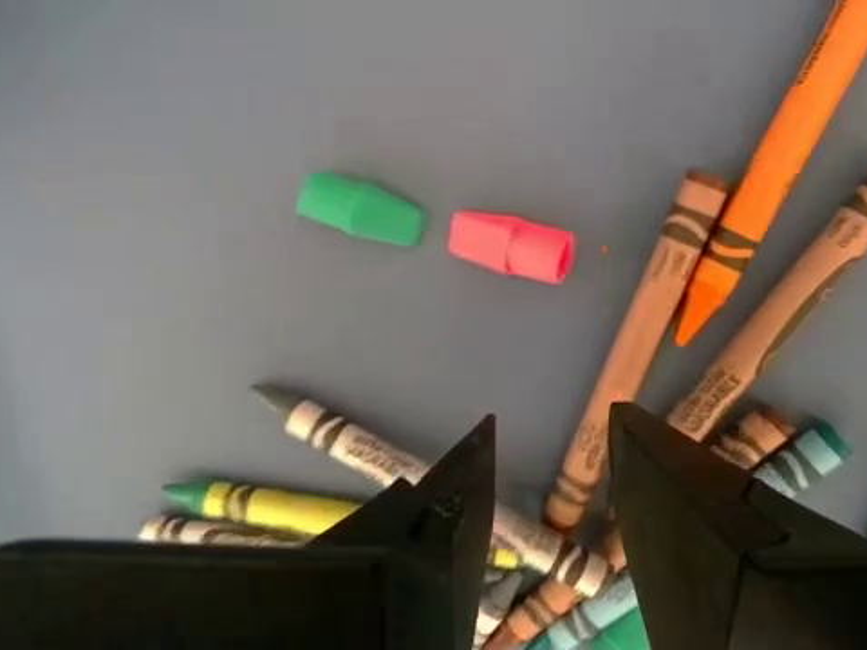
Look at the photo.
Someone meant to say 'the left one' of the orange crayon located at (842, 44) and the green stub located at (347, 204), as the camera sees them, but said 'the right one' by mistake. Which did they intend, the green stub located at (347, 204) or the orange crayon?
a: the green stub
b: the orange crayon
a
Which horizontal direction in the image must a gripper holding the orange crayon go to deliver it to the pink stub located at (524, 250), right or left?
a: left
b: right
a
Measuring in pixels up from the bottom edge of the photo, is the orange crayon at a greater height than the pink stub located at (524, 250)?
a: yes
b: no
a
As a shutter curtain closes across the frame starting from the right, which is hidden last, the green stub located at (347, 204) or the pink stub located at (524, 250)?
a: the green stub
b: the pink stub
a
